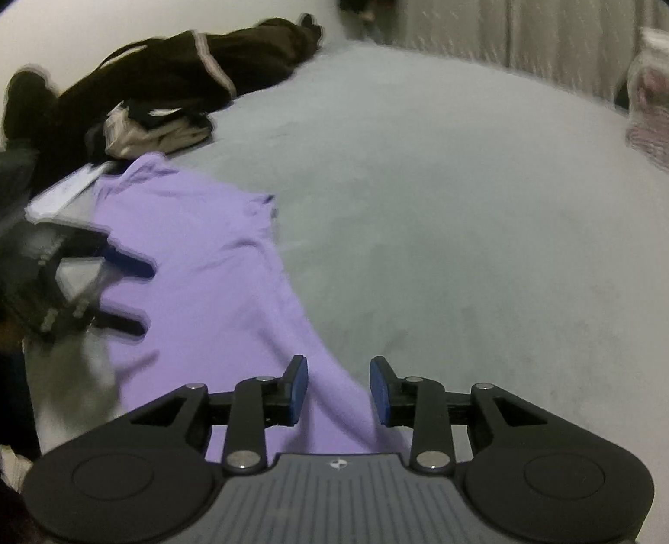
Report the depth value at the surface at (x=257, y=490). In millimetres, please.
Around 44 millimetres.

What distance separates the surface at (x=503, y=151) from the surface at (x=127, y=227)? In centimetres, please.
Around 51.5 centimetres.

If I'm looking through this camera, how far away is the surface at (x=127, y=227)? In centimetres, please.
Around 32.9 centimetres.

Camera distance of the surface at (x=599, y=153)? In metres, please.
Around 0.430 metres.

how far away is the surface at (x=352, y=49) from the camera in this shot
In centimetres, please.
Around 133.4 centimetres.

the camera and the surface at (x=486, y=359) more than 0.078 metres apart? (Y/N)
Y.

